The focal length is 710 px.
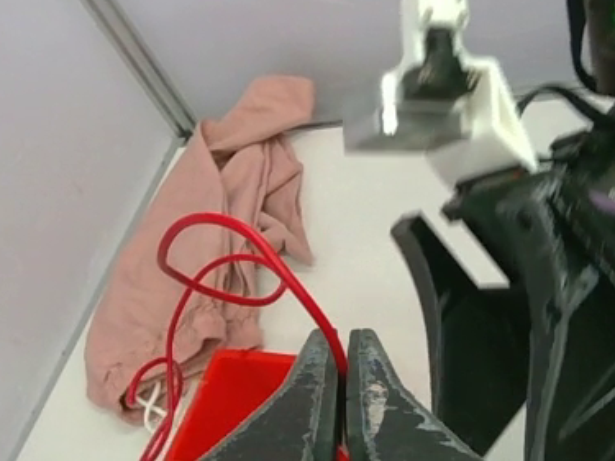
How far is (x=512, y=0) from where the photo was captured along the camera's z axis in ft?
2.66

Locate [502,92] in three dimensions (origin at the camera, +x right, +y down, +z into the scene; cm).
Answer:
(7.4, -5.2, 26.5)

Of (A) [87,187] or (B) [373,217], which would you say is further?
(A) [87,187]

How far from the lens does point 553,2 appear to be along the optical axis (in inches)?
31.32

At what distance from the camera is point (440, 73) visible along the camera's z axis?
253 mm

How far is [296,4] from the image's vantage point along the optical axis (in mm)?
896

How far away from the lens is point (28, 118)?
0.87m

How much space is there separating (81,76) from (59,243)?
0.23 meters

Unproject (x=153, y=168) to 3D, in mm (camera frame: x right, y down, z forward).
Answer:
(-224, -91, 1059)

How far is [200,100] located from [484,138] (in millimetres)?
857

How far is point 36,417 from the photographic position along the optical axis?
2.723 ft

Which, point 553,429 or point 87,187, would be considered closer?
point 553,429

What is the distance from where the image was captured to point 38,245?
87.0 cm

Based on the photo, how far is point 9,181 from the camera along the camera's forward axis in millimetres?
841

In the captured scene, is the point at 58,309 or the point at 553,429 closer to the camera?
the point at 553,429

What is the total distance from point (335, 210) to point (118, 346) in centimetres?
28.3

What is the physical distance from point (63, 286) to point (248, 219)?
252mm

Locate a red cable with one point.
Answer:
[215, 241]
